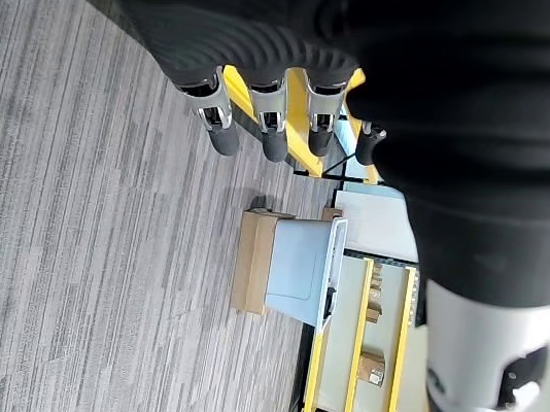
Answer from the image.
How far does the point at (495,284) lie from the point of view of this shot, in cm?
about 5.5 cm
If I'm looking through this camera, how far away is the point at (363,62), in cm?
about 6.1 cm
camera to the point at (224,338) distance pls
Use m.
about 1.429 m
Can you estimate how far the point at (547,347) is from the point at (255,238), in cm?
about 129.5 cm
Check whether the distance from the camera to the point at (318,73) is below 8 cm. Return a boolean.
false
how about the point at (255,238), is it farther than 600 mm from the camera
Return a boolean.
true
